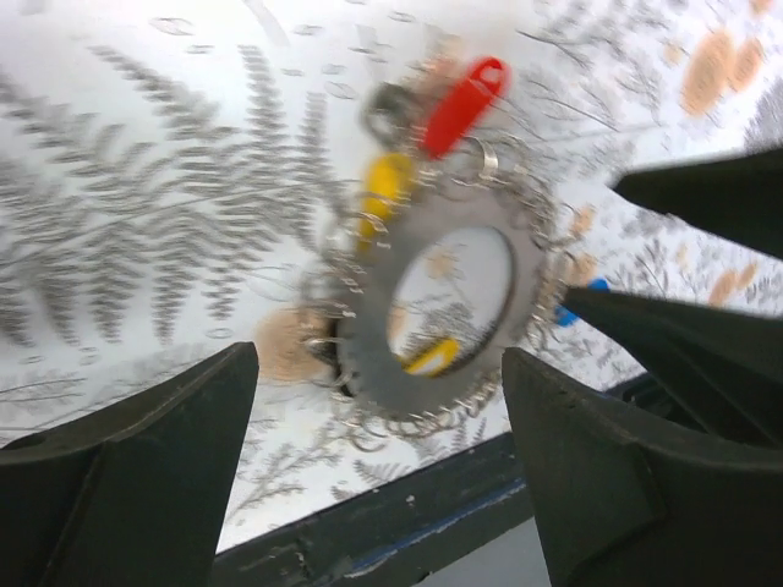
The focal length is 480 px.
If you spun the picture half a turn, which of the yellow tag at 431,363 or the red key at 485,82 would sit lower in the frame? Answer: The red key
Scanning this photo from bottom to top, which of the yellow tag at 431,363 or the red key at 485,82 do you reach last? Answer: The red key
